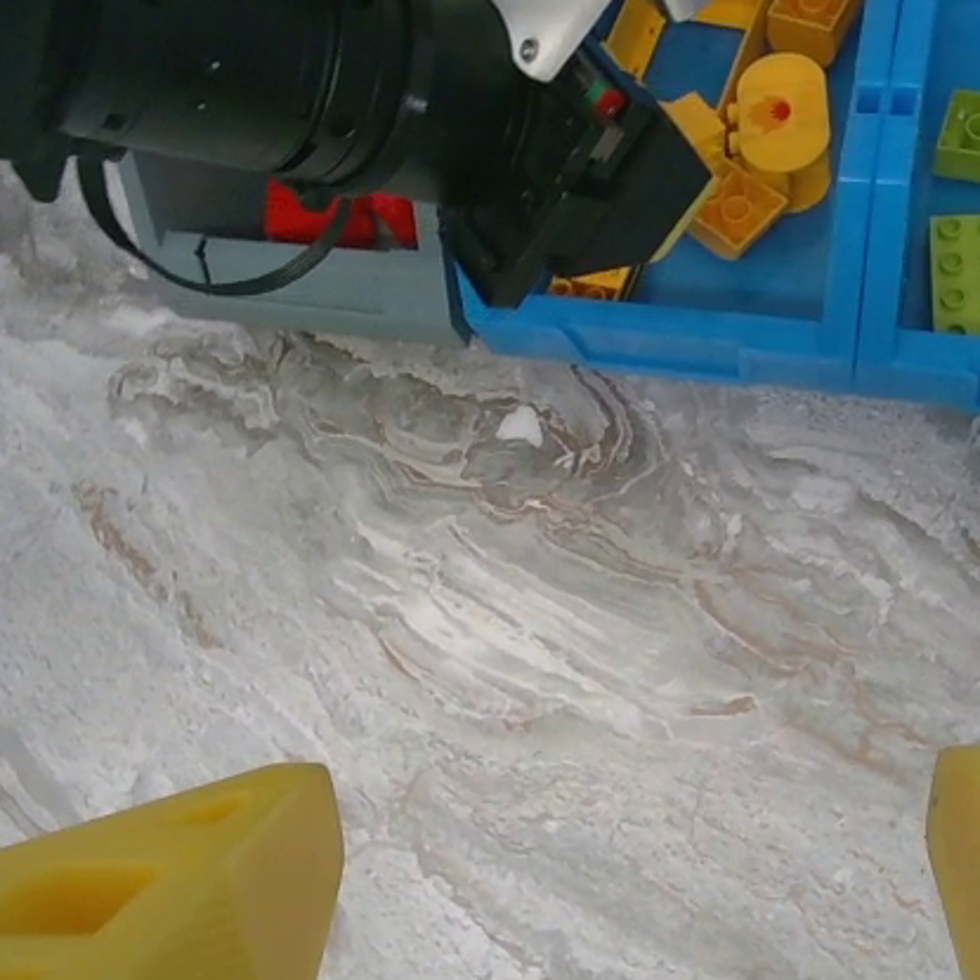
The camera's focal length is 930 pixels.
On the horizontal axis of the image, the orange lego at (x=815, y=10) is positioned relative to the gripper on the right.
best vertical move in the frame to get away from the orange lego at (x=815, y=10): down
